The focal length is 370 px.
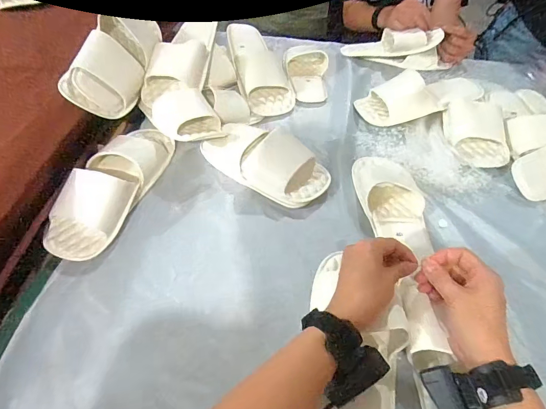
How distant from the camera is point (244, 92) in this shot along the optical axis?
0.741 meters

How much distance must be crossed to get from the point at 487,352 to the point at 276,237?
292 mm

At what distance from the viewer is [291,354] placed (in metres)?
0.342

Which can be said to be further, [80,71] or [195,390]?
[80,71]

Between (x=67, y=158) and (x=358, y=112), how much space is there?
539 millimetres

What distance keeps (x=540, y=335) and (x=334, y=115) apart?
493 mm

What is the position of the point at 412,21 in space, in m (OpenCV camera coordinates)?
(0.336, -0.439, 0.884)

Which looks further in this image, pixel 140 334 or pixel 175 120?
pixel 175 120

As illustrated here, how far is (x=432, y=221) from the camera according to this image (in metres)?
0.577

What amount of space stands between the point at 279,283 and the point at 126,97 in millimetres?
406

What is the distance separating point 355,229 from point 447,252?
0.148 metres

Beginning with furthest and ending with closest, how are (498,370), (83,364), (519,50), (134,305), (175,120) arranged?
(519,50)
(175,120)
(134,305)
(83,364)
(498,370)

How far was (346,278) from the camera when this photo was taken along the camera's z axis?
404 millimetres

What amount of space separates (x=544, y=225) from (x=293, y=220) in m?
0.409

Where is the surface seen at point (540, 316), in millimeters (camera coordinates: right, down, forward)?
(355, 149, 488)

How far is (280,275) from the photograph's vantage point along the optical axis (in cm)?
50.1

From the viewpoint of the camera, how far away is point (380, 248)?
421mm

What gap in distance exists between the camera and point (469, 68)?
1008 millimetres

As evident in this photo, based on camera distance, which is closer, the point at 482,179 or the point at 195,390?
the point at 195,390

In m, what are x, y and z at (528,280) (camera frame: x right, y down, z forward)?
(0.367, 0.110, 0.527)

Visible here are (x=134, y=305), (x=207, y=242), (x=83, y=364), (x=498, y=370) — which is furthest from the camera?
(x=207, y=242)

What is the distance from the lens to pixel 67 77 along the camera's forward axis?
57.4cm

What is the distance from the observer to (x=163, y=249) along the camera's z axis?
0.525 metres
